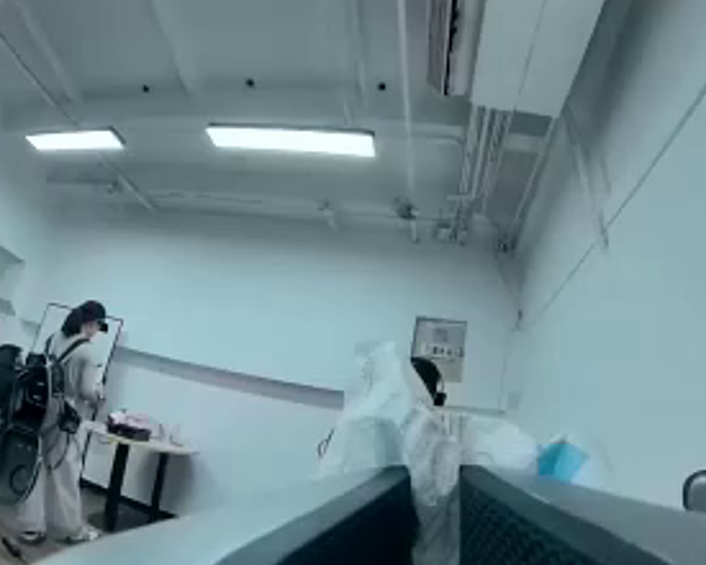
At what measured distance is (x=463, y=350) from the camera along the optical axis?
10.649 feet

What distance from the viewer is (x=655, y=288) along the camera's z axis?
1102 mm

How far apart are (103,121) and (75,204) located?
5.945 ft

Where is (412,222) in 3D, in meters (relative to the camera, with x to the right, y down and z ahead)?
(0.523, -0.548, 3.450)

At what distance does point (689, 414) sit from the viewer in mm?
818

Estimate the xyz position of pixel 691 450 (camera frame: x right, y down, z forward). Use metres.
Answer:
(0.918, 0.485, 0.773)

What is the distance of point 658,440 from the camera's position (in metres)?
0.95

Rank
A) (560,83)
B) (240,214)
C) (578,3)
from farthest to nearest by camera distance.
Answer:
(240,214) → (560,83) → (578,3)

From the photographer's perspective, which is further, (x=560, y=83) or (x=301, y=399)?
(x=301, y=399)

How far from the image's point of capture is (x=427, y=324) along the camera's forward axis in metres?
3.39

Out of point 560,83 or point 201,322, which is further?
point 201,322

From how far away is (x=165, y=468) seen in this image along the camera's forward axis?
9.910ft

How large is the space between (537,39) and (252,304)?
315.7 centimetres

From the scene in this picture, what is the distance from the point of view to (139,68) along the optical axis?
2930mm

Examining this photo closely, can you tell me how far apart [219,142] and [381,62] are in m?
1.26

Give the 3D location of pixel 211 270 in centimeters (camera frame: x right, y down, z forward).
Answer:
(-142.2, -11.3, 391.5)

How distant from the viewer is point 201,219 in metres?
4.16

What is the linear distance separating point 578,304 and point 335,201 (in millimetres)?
2338

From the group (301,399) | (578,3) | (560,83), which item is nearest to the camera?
(578,3)

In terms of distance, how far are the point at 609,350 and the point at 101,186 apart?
503.2cm

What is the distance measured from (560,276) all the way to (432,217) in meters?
1.43

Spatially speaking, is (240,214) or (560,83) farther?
(240,214)

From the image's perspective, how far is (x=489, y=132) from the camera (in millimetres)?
2450
